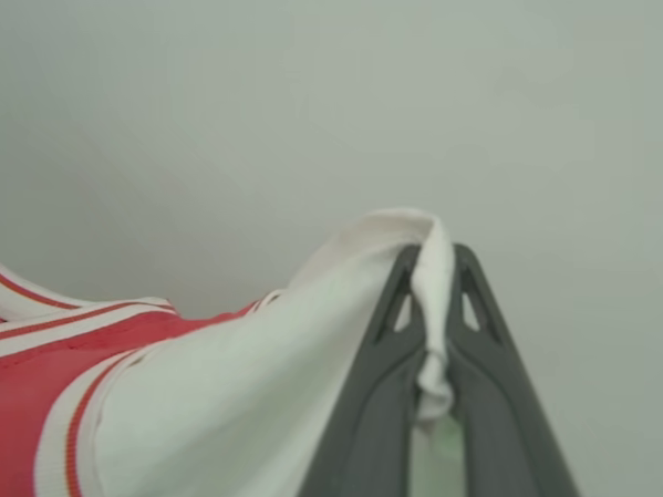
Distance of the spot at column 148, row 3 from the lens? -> The estimated depth of the spot at column 148, row 3 from the camera is 40.2 centimeters.
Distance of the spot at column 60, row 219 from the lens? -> The estimated depth of the spot at column 60, row 219 from the camera is 50.2 centimeters.
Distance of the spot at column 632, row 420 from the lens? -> The estimated depth of the spot at column 632, row 420 from the camera is 43.5 centimeters.
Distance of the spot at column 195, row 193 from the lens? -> The estimated depth of the spot at column 195, row 193 from the camera is 46.0 centimeters.
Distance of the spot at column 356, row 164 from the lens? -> The estimated depth of the spot at column 356, row 164 from the camera is 41.4 centimeters.
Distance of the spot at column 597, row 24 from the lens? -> The estimated depth of the spot at column 597, row 24 from the camera is 32.8 centimeters.
